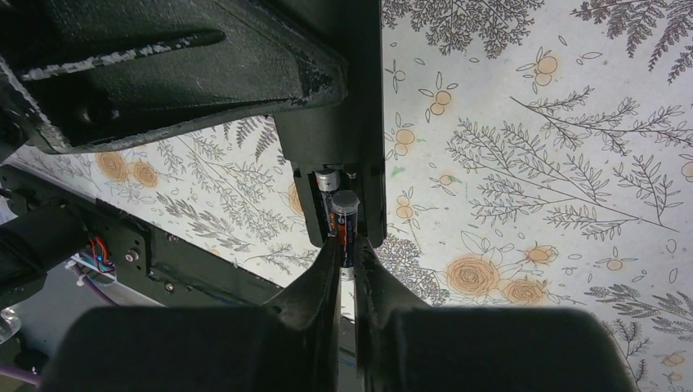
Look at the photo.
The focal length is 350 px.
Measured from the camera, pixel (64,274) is 48.3 centimeters away.
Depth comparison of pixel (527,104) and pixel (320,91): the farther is pixel (527,104).
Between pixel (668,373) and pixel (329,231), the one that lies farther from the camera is pixel (668,373).
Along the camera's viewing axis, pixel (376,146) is 12.8 centimeters out.
